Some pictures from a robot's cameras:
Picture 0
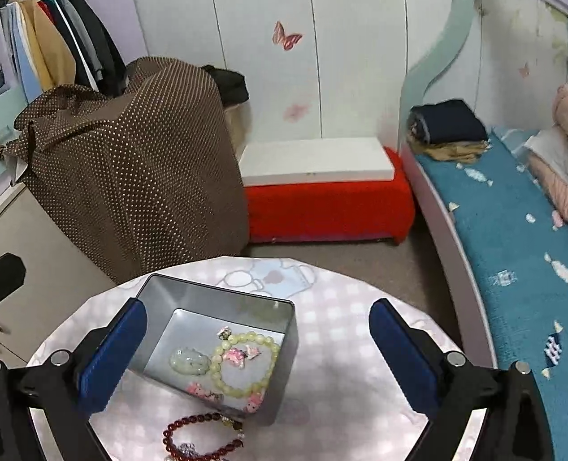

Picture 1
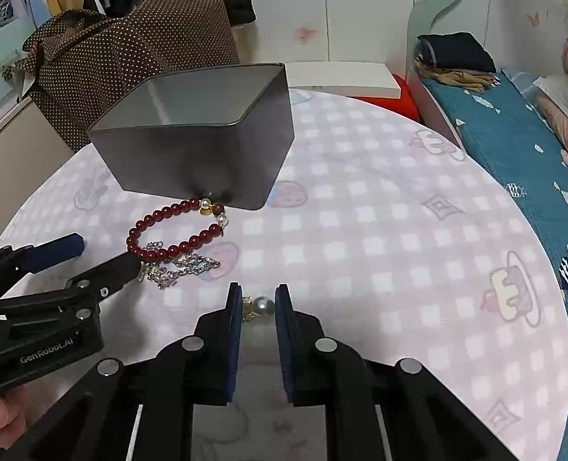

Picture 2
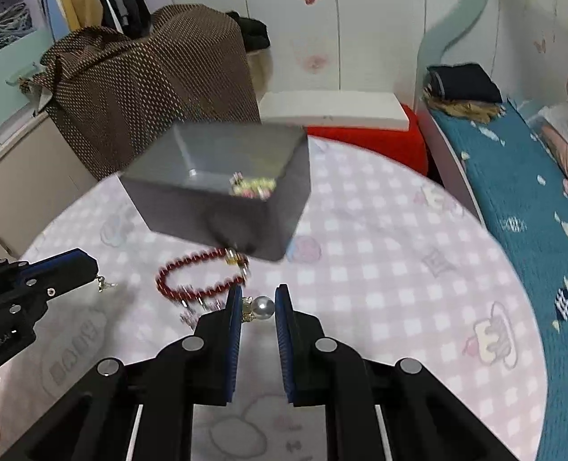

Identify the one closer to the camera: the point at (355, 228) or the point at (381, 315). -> the point at (381, 315)
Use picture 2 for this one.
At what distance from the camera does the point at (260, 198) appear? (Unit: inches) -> ~6.5 in
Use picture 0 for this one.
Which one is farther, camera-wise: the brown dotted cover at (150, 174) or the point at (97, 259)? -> the point at (97, 259)
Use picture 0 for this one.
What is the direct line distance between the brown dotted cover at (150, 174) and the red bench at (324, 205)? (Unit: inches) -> ~27.4 in
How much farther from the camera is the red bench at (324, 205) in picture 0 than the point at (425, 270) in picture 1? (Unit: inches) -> 36.4 in
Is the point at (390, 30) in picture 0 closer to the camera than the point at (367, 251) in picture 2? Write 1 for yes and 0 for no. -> 0
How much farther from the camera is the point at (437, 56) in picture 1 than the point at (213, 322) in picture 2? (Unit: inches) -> 26.3 in
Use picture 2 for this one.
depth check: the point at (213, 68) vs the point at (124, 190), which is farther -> the point at (213, 68)
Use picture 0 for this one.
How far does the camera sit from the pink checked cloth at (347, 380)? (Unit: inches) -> ~8.6 in
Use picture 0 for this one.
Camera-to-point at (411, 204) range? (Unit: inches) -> ~40.8 in
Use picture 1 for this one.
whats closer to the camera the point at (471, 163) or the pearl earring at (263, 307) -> the pearl earring at (263, 307)
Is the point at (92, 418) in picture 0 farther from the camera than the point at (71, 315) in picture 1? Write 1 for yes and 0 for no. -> 1
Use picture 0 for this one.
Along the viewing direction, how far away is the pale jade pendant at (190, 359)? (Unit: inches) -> ~9.4 in
